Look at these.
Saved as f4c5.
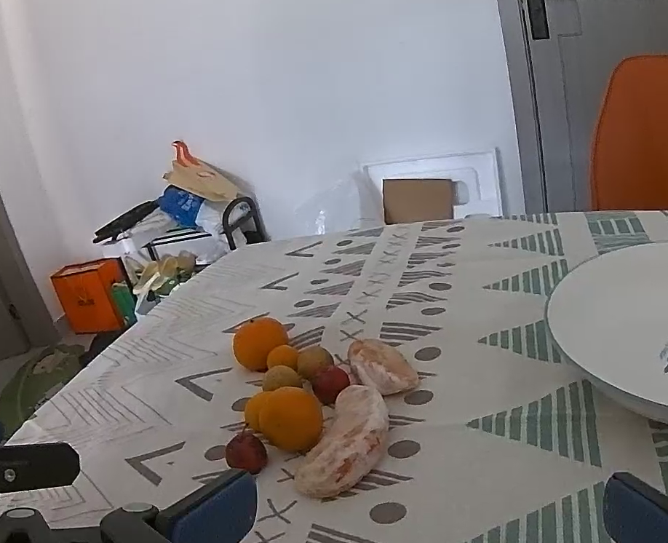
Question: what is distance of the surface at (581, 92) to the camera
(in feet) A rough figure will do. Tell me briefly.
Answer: Approximately 5 ft.

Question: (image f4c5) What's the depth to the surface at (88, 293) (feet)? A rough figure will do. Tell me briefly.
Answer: The camera is 8 ft from the surface at (88, 293).

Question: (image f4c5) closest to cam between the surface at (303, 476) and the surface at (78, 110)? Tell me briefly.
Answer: That would be the surface at (303, 476).

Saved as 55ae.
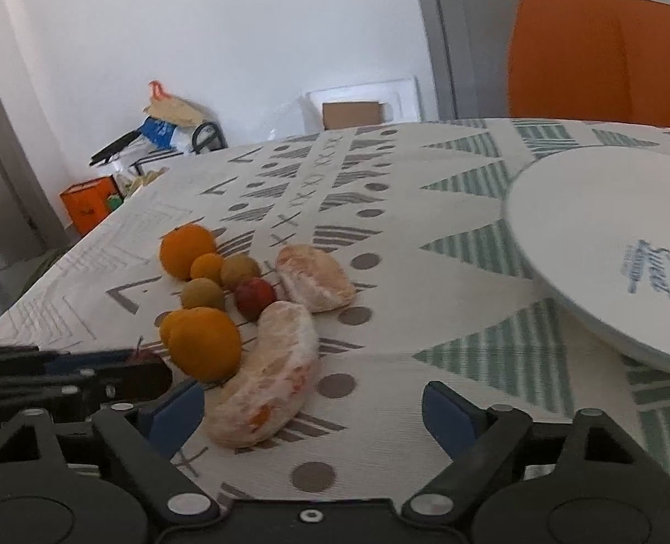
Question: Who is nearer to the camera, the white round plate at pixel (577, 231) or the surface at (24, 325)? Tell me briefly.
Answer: Looks like the white round plate at pixel (577, 231).

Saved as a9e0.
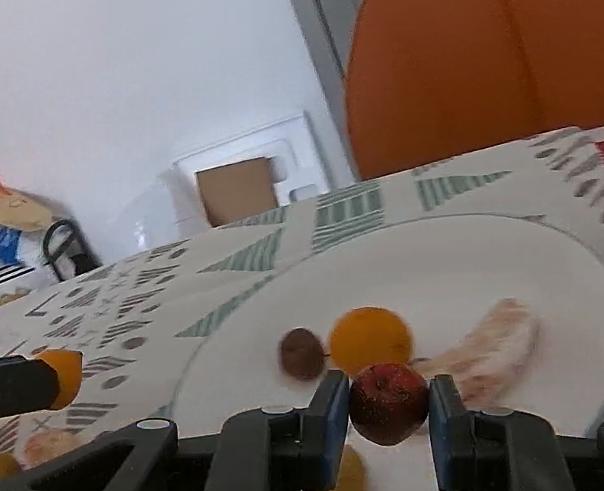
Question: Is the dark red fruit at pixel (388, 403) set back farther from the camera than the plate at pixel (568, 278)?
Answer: no

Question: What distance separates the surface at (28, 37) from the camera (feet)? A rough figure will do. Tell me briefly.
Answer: The camera is 6 ft from the surface at (28, 37).

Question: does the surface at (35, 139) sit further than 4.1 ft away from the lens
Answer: yes

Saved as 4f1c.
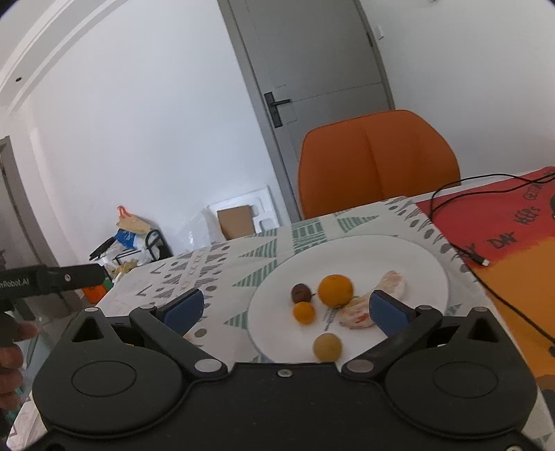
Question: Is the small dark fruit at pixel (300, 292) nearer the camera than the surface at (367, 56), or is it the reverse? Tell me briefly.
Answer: The small dark fruit at pixel (300, 292), I think.

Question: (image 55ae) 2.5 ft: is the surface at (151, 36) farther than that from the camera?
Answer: yes

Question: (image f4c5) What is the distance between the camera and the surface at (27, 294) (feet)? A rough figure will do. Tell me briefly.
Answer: Close to 8 ft.

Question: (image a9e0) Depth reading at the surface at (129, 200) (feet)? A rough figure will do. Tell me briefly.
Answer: 6 ft.

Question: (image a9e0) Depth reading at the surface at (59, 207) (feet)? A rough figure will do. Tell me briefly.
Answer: Somewhere near 7 ft.

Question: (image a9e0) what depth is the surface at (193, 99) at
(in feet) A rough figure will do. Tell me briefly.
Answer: Somewhere near 6 ft.

